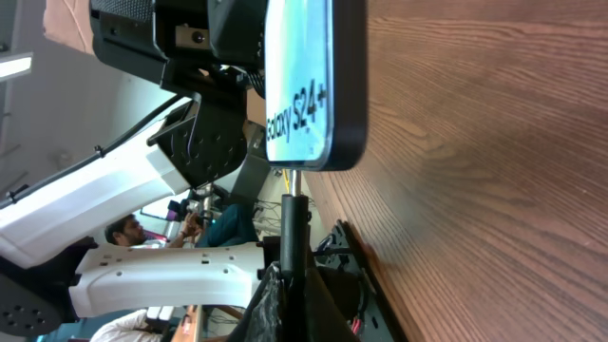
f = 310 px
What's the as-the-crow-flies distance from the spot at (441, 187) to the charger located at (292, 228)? Around 34.6 cm.
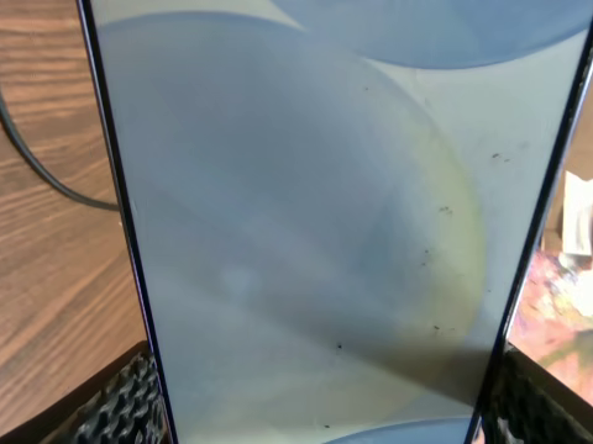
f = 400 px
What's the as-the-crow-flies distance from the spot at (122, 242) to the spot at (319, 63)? Around 28.7 cm.
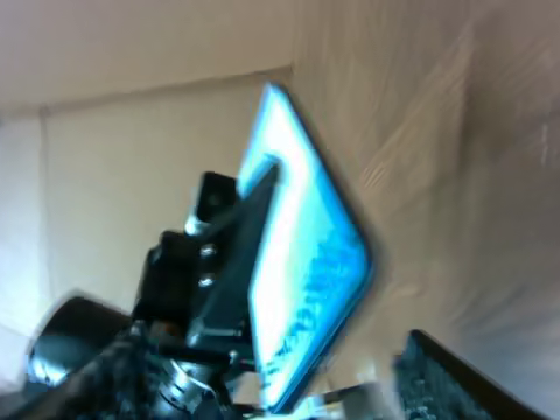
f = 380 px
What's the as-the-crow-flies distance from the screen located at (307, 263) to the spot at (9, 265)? Around 104.8 cm.
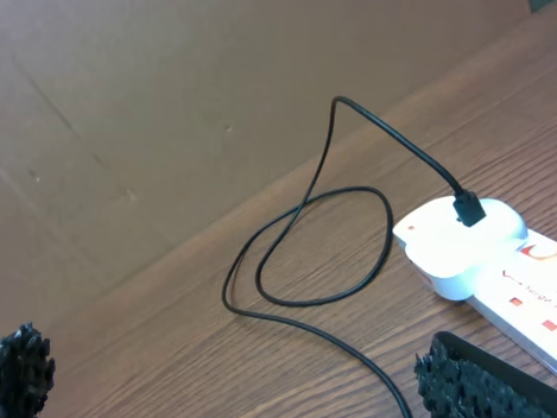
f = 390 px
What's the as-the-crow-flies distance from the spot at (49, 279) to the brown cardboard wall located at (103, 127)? Around 28.8 cm.
